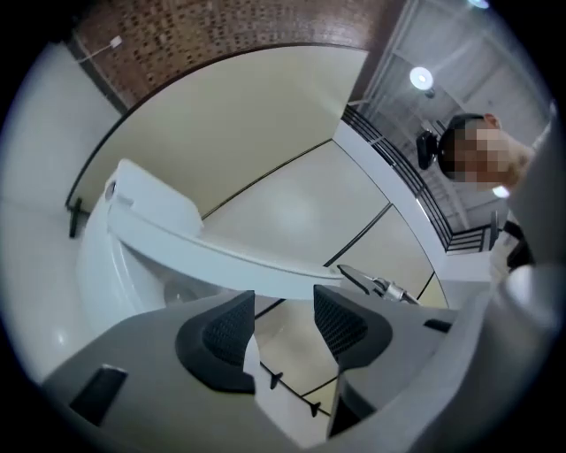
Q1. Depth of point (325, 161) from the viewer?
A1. about 114.2 cm

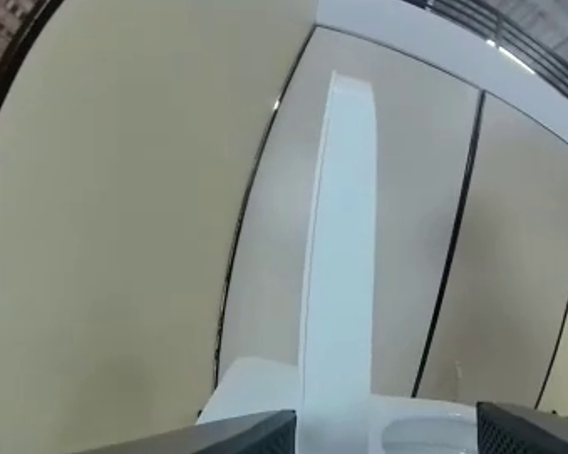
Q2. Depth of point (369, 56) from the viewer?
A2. about 106.4 cm

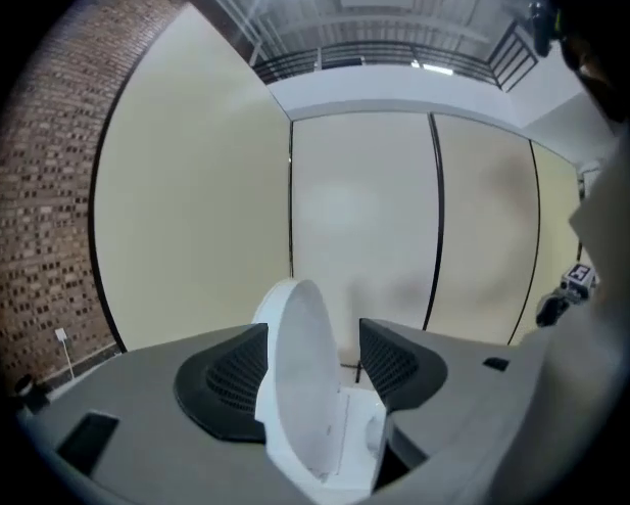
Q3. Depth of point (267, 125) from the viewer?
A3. about 56.1 cm

